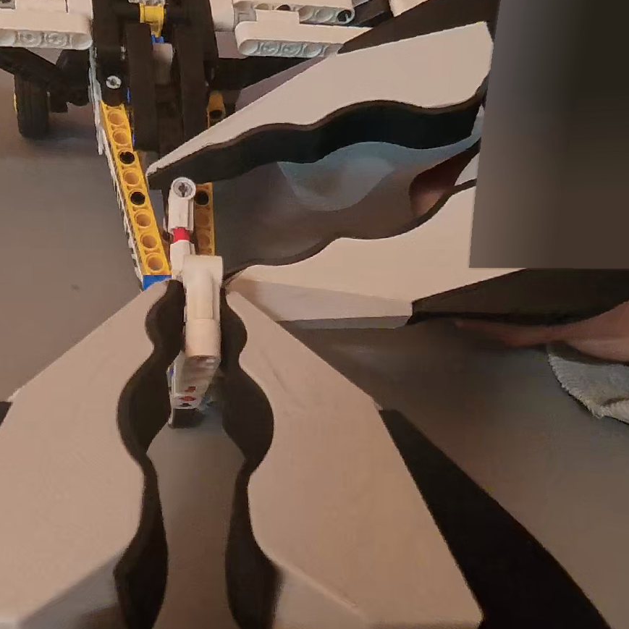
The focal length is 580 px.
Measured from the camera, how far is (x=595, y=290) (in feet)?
0.508

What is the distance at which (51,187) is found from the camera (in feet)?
0.826

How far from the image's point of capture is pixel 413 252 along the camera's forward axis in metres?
0.156

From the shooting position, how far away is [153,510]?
73 mm

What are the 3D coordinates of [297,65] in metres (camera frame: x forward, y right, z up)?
(0.262, -0.011, 0.106)

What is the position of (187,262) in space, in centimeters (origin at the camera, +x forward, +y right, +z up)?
(12.3, -2.8, 1.1)

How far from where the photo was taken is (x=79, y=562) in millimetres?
64

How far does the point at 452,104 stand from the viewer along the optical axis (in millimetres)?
169

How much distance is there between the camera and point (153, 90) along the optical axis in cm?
17.8

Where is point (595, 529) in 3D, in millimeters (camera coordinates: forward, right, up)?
(218, 93, -75)

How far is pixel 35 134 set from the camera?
0.852ft

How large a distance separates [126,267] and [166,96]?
75mm

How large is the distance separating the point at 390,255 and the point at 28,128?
7.49 inches

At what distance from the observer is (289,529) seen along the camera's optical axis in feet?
0.242
